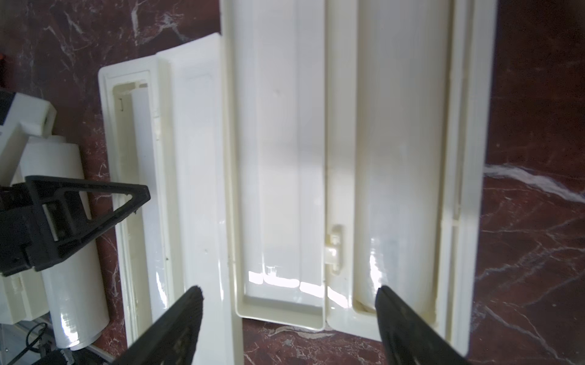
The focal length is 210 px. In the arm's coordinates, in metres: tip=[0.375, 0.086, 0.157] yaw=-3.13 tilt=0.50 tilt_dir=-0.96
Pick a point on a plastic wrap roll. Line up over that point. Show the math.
Plastic wrap roll: pixel (74, 283)
Spot straight below the gripper: (313, 246)
Error right in the picture ≈ -0.395 m
Error up in the picture ≈ -0.120 m
Picture right, in the arm's axes = (cos(yaw), sin(yaw)) = (cos(-3.13), sin(-3.13)) = (-1.000, -0.012)
Picture up, in the arm's axes = (-sin(yaw), cos(yaw)) = (0.012, -1.000)
Move = error right × picture right + error up × picture up = -0.395 × (-1.000, -0.012) + (-0.120) × (0.012, -1.000) = (0.394, 0.125) m
New position = tip + move = (0.375, 0.086) + (0.394, 0.125) = (0.769, 0.211) m
Distance to move = √(0.394² + 0.125²) = 0.413 m
Lined up to begin with (within 0.02 m)? 0.413 ≥ 0.02, so no
